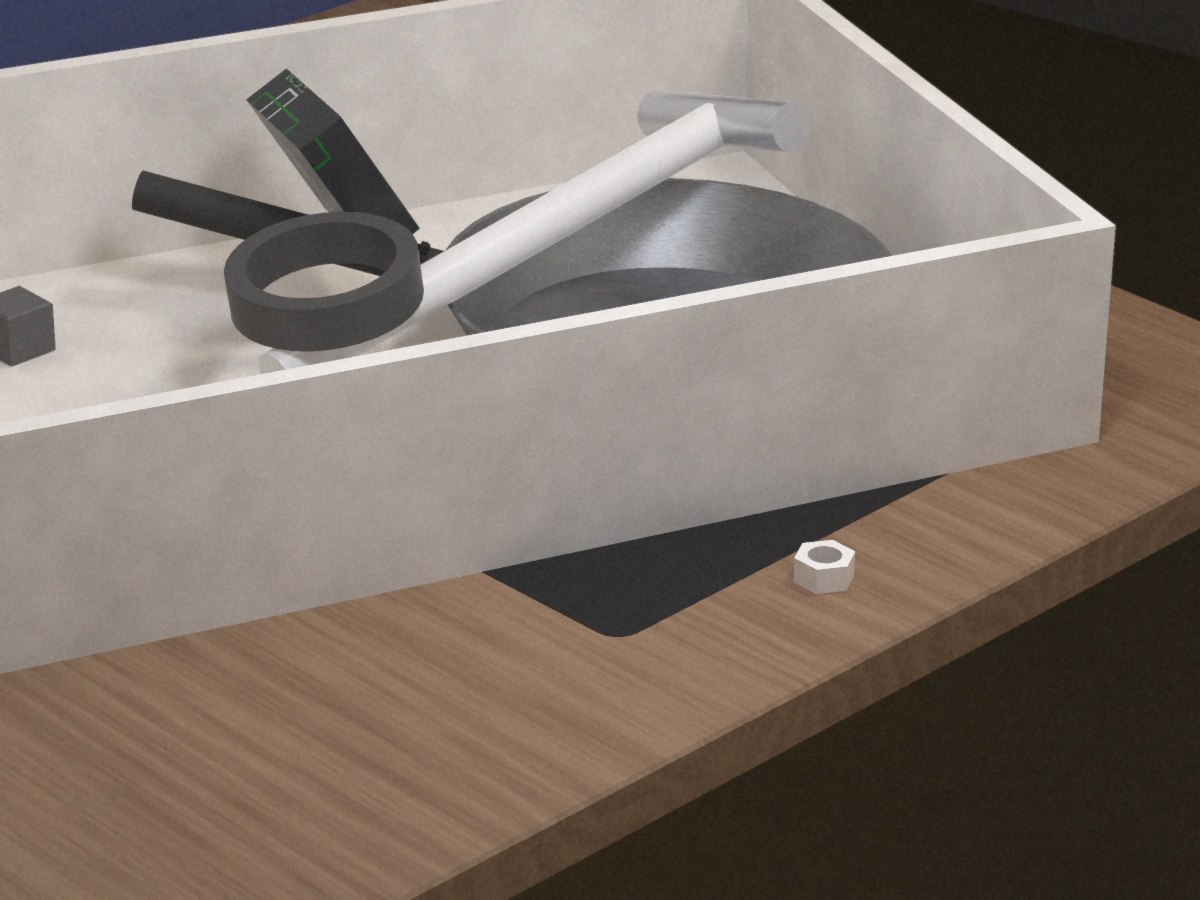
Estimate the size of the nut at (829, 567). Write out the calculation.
True span ≈ 2.8 cm
Opposite edges: (794, 567), (854, 567)
Span in pixels = 854 - 794 = 60 px
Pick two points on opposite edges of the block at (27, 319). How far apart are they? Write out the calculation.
True span ≈ 3.7 cm
Opposite edges: (27, 360), (28, 290)
Span in pixels = √((28 - 27)² + (360 - 290)²) = 70 px
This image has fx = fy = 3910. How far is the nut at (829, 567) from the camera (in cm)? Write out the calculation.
Depth = focal length · true span / span in pixels = 3910 · 2.8 / 60 = 182.5 cm
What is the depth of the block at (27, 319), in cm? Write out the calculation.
Depth = focal length · true span / span in pixels = 3910 · 3.7 / 70 = 206.7 cm
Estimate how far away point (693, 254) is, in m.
2.125
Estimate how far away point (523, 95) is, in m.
2.196
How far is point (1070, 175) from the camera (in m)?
4.206
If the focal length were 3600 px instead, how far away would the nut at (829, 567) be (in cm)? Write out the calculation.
Depth = focal length · true span / span in pixels = 3600 · 2.8 / 60 = 168.0 cm
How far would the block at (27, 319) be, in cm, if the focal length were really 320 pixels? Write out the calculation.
Depth = focal length · true span / span in pixels = 320 · 3.7 / 70 = 16.9 cm
